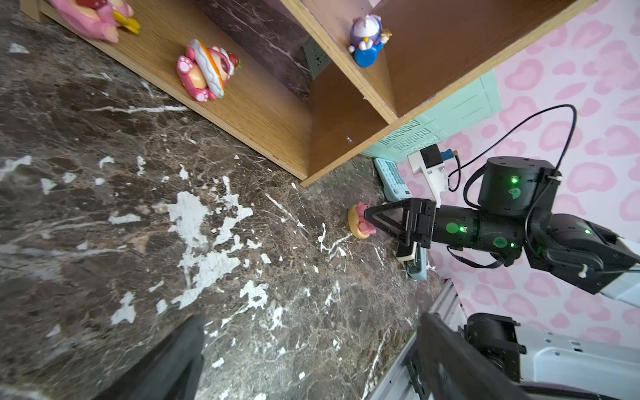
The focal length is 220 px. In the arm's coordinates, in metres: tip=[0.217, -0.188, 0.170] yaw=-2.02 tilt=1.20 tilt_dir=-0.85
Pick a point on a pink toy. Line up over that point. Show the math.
Pink toy: pixel (207, 67)
Where the gripper would land: (180, 338)
Error right in the picture ≈ -0.062 m (measured parallel to the ground, though from here the point appears right of the landing spot)
Error up in the picture ≈ 0.221 m
Picture right, in the arm's axes = (cos(yaw), sin(yaw)) = (cos(-2.02), sin(-2.02)) = (-0.434, -0.901)
Picture up, in the arm's axes = (-sin(yaw), cos(yaw)) = (0.901, -0.434)
Move = error right × picture right + error up × picture up = -0.062 × (-0.434, -0.901) + 0.221 × (0.901, -0.434) = (0.226, -0.040) m
New position = tip + move = (0.217, -0.188) + (0.226, -0.040) = (0.443, -0.228) m
Length of the move = √(0.226² + (-0.040)²) = 0.230 m
Already lined up (within 0.02 m)? 0.230 ≥ 0.02, so no
